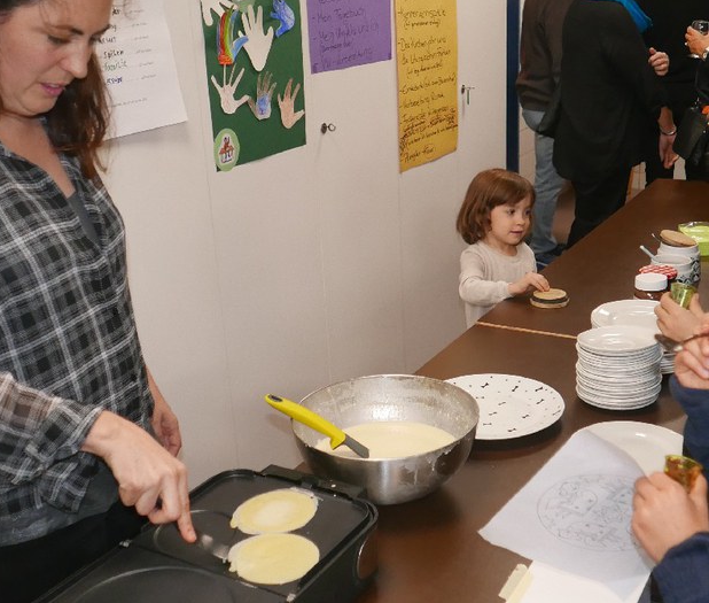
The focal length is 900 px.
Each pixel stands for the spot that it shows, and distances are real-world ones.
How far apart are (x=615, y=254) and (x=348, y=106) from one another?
103 cm

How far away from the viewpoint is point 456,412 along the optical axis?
1445 millimetres

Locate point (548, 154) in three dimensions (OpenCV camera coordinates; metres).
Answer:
(1.03, -0.78, 4.78)

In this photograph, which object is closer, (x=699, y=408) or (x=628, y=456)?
(x=699, y=408)

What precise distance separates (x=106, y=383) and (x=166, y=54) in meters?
1.18

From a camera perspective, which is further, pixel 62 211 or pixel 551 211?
pixel 551 211

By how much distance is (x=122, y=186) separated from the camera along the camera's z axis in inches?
86.3

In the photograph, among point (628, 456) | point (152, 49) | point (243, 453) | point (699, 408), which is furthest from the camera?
point (243, 453)

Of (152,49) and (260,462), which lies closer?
(152,49)

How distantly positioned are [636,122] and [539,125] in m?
0.49

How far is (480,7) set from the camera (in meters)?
3.88

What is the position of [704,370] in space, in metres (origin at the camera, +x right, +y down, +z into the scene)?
(0.48, 0.09, 1.21)

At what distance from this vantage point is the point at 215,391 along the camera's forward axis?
255 cm

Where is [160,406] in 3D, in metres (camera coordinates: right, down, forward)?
(-0.34, 0.18, 1.58)

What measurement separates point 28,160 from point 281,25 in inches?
59.8

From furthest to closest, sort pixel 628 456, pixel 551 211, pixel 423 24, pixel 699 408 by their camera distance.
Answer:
pixel 551 211, pixel 423 24, pixel 628 456, pixel 699 408

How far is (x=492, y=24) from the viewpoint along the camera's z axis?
4.02 metres

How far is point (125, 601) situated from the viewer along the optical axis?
98cm

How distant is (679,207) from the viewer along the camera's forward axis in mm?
3053

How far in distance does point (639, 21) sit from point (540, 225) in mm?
1300

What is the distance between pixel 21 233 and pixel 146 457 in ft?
1.24

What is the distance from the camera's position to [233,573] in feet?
3.34

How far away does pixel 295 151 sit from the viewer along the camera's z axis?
2786mm
